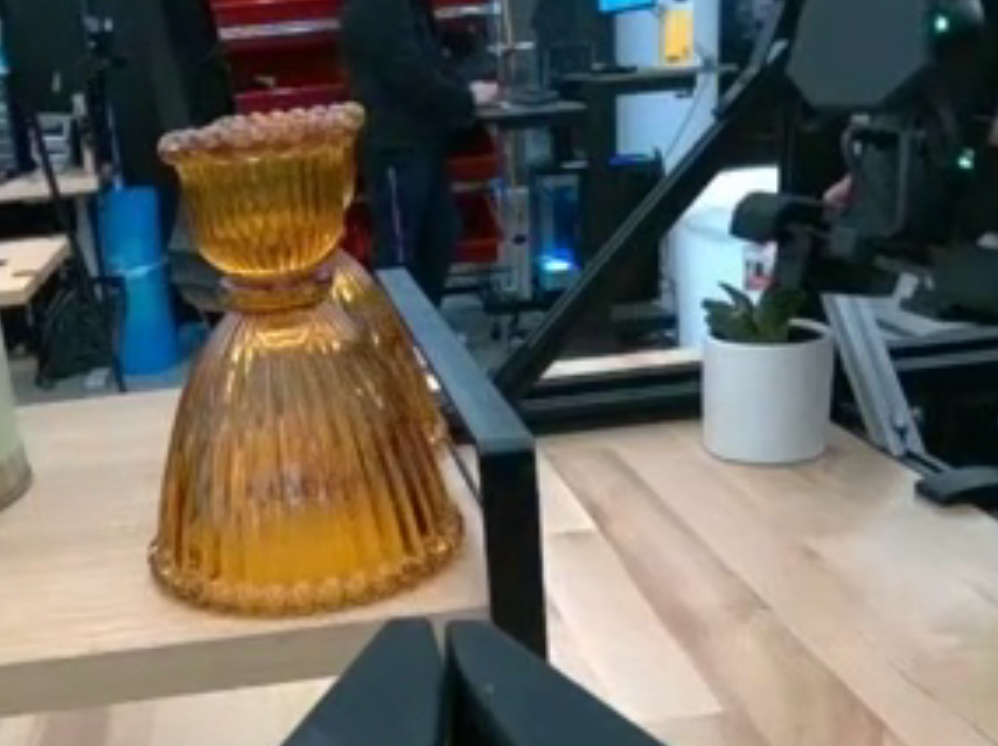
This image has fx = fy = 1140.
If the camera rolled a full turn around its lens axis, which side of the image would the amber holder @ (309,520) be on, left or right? left
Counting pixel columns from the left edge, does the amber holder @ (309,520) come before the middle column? yes
